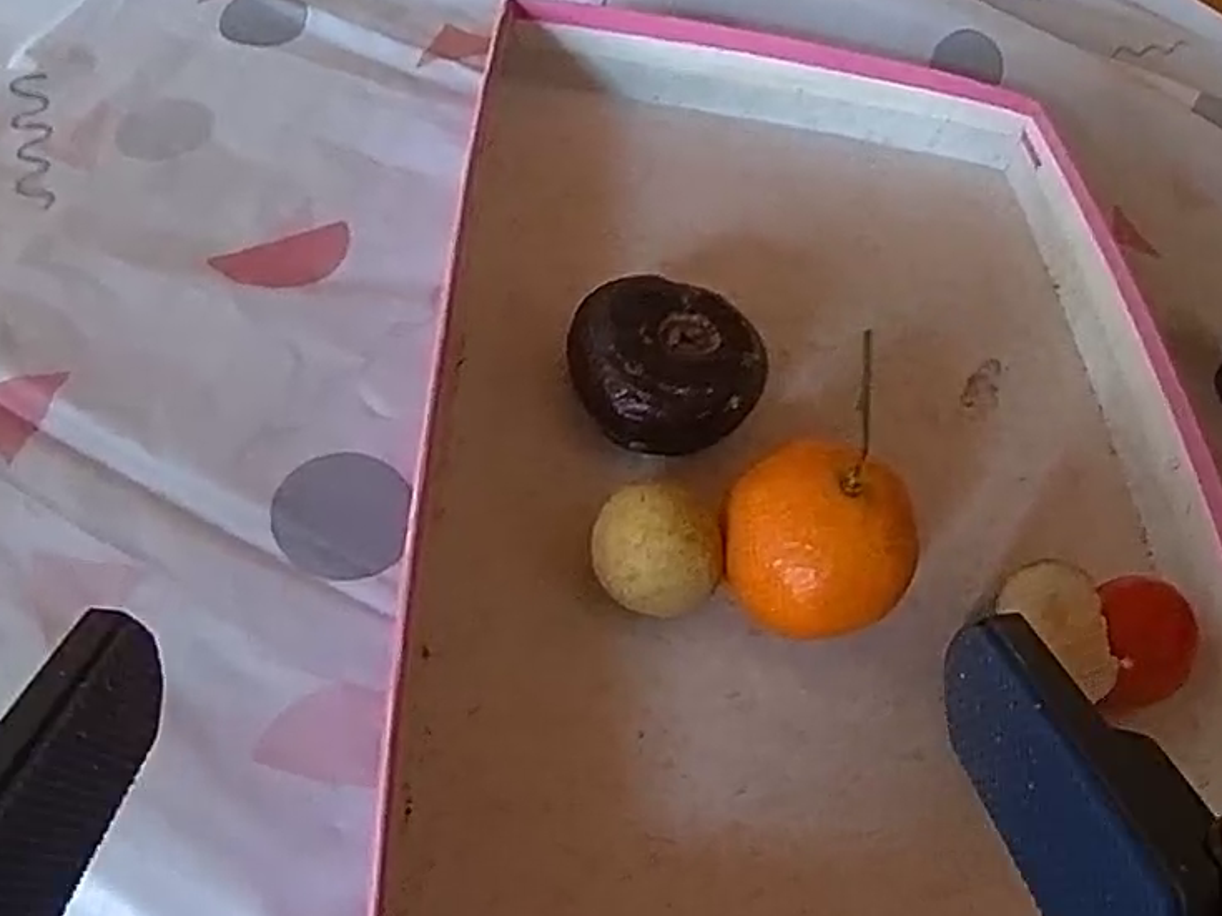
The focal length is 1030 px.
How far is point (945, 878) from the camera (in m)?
0.17
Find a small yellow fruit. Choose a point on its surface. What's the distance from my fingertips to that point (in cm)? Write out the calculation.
Where the fingertips would meet: at (548, 593), depth ≈ 13.1 cm
Small yellow fruit: at (655, 546), depth ≈ 18.9 cm
Forward = object depth - fingertip depth = 18.9 - 13.1 = 5.8 cm
Right of the fingertips ≈ 2.0 cm
Down from the fingertips ≈ 0.6 cm
Total distance = sqrt(forward^2 + right^2 + down^2) = sqrt(5.8^2 + 2.0^2 + 0.6^2) = 6.2 cm
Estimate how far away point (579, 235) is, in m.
0.28
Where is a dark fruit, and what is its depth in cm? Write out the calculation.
Location: (664, 358)
Edges: (609, 283), (719, 437)
Apparent size = sqrt((719 - 609)^2 + (437 - 283)^2) = 189 px
Real size ≈ 4.3 cm
Depth = focal length * real size / apparent size = 1030 * 4.3 / 189 = 23.4 cm
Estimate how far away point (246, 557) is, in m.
0.20
